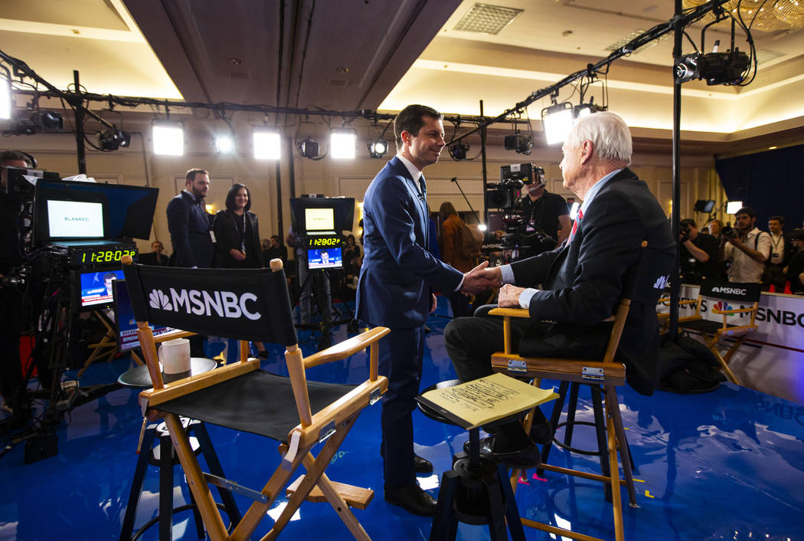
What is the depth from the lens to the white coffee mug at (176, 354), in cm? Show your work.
Edge pixels: (174, 339), (174, 374)
Real size across the line of sight ≈ 12.7 cm
Apparent size = 374 − 339 = 35 px
Focal length ≈ 410 px
Distance = focal length × real size ÷ apparent size = 410 × 12.7 ÷ 35 = 148.8 cm
